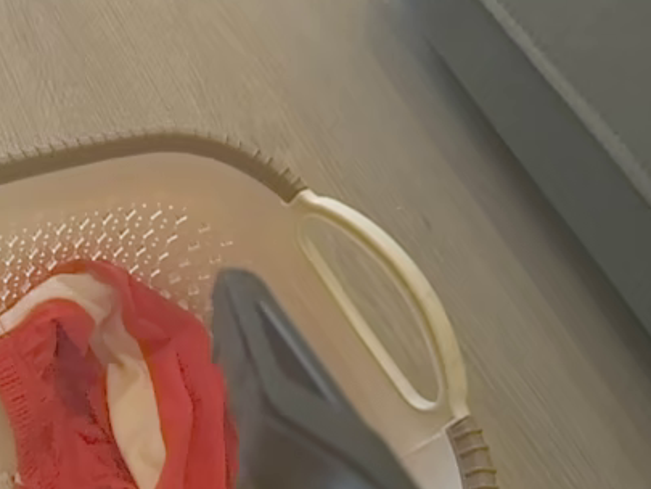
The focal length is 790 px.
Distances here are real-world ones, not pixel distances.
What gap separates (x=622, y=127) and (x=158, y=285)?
0.295 metres

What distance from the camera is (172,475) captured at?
1.114ft

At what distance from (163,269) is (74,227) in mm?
66

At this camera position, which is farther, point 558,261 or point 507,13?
point 558,261

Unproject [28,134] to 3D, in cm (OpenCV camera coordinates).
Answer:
(-20.2, -7.6, 51.3)

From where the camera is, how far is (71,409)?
1.198 ft

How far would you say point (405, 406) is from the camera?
0.362 m

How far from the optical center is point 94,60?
572mm

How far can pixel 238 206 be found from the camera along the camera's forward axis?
0.387 meters

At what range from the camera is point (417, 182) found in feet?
2.090

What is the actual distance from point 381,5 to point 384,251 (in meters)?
0.443

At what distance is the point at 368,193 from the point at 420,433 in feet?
0.921

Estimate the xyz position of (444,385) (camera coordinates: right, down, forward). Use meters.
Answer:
(0.044, 0.055, 0.342)

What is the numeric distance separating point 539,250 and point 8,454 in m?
0.419

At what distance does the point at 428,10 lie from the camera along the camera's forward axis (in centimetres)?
64.2

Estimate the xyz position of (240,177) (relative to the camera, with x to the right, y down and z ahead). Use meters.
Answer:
(-0.040, -0.031, 0.376)

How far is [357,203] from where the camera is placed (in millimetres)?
603

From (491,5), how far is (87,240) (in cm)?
33.7

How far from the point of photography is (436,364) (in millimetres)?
342
